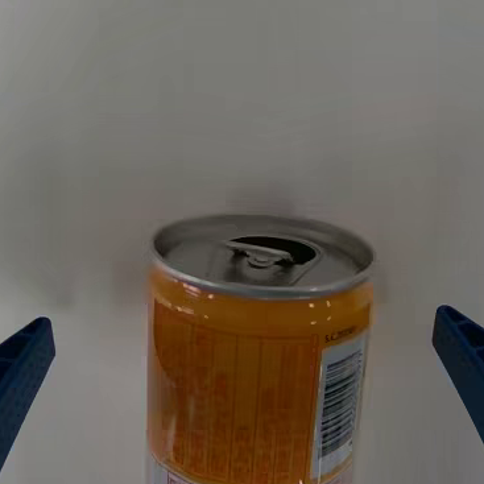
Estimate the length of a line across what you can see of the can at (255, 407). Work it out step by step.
Real size: about 4.6 cm
Edges: (148, 405), (359, 410)
Size in pixels = sqrt((359 - 148)^2 + (410 - 405)^2) = 211 px
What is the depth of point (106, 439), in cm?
16.2
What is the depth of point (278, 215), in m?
0.146
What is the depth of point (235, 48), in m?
0.137
